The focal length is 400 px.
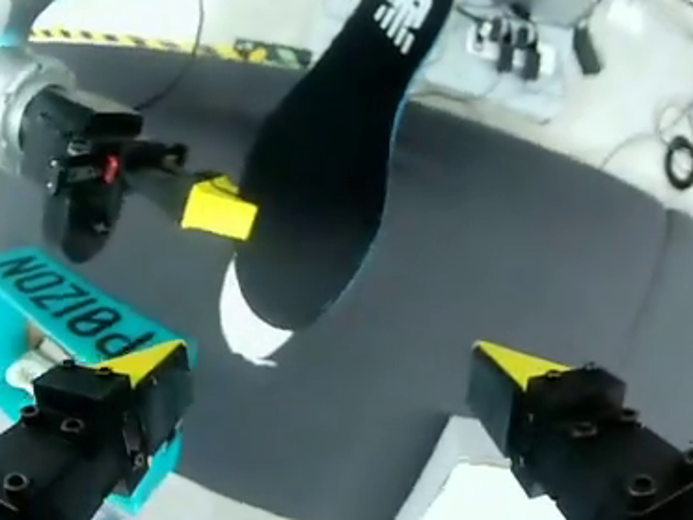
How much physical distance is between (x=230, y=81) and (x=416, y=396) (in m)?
0.49

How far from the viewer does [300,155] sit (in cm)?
22.0

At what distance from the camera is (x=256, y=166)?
0.732 ft

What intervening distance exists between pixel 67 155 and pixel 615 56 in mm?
1505

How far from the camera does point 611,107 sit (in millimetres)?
1038

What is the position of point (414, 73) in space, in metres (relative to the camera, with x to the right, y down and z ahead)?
(0.042, -0.109, 0.213)

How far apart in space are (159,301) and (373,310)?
316mm

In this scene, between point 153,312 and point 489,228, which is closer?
point 489,228

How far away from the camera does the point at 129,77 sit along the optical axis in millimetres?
486

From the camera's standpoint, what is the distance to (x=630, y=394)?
47.7 centimetres

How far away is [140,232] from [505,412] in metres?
0.56

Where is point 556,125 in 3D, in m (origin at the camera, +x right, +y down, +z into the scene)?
(0.679, -0.405, 1.081)

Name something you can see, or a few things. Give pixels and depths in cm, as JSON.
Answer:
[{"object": "insole", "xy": [332, 172], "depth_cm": 22.1}]

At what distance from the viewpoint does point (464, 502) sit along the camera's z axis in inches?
17.09

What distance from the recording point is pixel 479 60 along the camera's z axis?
97.4 centimetres

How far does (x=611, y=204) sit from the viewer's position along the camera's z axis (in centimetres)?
42.9

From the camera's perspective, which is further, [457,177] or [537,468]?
[457,177]

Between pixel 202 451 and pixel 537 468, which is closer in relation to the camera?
pixel 537 468
